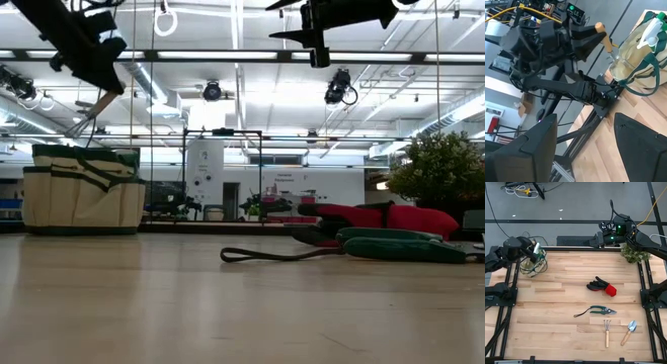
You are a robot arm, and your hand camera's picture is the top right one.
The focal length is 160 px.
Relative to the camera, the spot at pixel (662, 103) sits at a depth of 49cm.
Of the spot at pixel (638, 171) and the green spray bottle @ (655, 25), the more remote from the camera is the green spray bottle @ (655, 25).
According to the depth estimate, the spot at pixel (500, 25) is 502cm from the camera.
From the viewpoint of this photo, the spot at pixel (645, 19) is 45cm away.
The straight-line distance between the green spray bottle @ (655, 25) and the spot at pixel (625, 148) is 38cm.
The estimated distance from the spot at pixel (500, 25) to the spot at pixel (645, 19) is 556cm.
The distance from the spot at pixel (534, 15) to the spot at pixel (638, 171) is 143cm.
